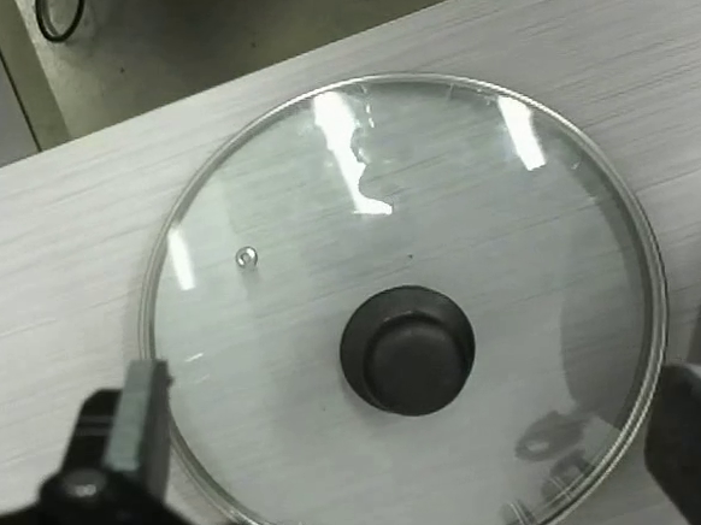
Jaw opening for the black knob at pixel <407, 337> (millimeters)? 61
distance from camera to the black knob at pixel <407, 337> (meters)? 0.382
